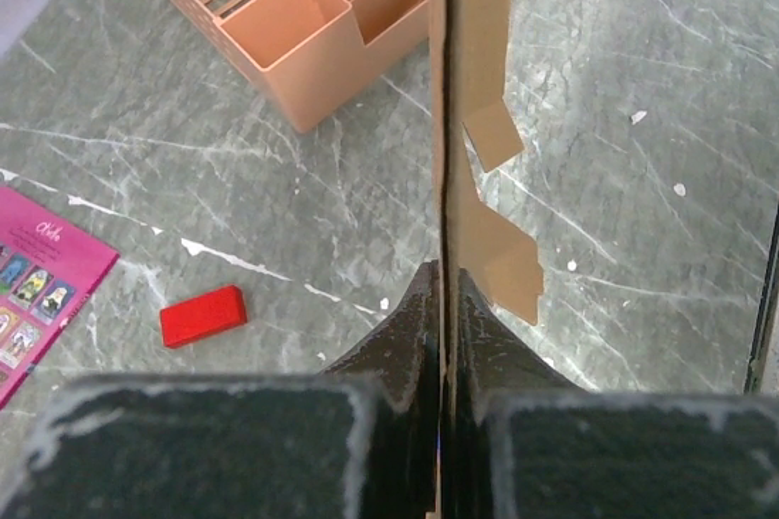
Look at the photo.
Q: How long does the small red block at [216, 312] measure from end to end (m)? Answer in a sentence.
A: The longest side of the small red block at [216, 312] is approximately 0.061 metres.
